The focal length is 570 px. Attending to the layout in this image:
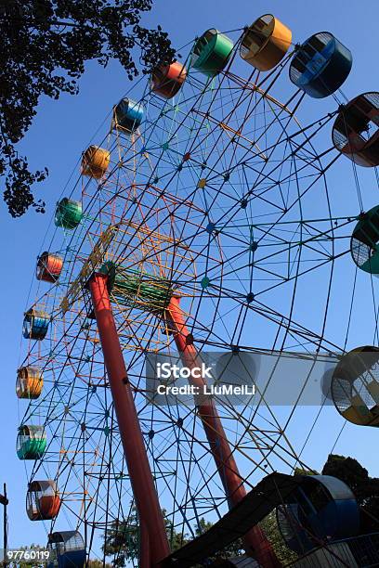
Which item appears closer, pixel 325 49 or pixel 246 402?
pixel 325 49

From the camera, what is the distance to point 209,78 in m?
17.1

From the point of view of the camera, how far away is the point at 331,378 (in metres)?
13.8

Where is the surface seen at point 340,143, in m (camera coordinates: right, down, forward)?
(3.51, -3.27, 13.19)

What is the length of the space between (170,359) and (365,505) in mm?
8737

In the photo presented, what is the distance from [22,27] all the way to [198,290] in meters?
11.1

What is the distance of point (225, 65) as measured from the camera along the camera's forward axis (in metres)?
16.6

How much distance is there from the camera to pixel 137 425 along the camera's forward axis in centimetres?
1583

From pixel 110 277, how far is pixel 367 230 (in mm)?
9840

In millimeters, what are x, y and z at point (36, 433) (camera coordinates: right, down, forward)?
(-6409, 6292, 23812)

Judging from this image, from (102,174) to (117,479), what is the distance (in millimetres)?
10785

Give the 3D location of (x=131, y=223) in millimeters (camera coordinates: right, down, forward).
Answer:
(-1949, -2043, 19062)

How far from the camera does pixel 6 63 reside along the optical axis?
8906 mm

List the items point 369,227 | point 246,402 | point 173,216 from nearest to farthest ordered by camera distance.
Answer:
point 369,227 < point 246,402 < point 173,216

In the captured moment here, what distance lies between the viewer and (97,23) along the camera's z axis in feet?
29.7

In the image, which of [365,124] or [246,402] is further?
[246,402]

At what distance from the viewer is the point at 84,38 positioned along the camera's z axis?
9.12 m

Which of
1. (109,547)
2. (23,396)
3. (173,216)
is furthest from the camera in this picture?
(109,547)

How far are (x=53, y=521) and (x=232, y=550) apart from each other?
9206mm

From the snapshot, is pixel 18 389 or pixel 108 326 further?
pixel 18 389

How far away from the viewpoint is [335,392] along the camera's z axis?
12117 mm

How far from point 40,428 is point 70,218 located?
29.5 ft

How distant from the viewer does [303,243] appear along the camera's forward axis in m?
13.9
